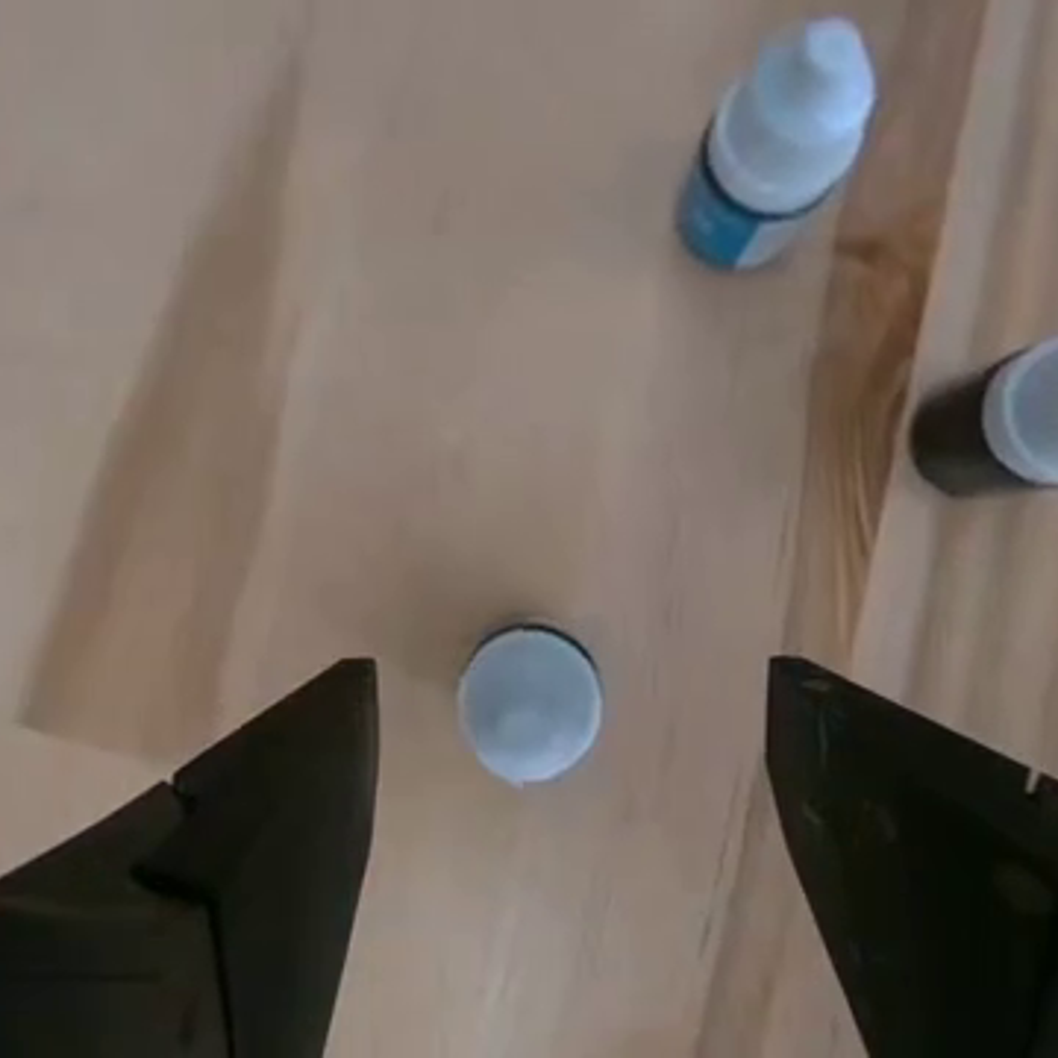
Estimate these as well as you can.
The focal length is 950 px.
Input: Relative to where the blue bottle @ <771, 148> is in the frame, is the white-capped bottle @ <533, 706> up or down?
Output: Down
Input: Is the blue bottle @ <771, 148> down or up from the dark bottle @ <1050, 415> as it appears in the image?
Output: Up
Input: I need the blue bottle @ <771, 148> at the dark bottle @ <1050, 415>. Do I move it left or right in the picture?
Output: Right
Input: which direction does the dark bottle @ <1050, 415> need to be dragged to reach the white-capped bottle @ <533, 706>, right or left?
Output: Left
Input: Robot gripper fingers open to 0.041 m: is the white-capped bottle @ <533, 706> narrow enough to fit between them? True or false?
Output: True
